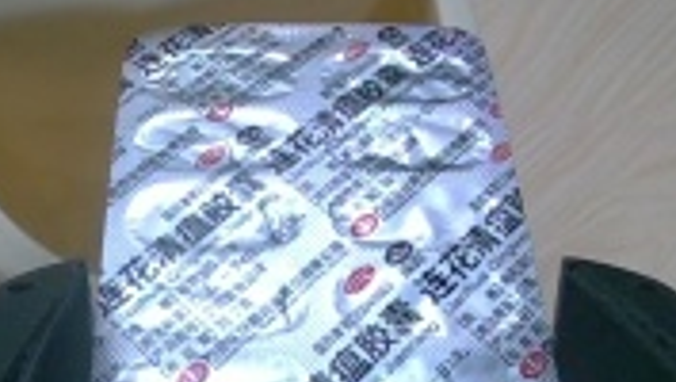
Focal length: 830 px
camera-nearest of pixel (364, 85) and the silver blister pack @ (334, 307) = silver blister pack @ (334, 307)
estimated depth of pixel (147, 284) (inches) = 4
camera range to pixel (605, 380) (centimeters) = 9
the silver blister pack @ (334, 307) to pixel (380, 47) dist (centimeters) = 5
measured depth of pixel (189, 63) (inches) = 5
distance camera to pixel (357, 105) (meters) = 0.13
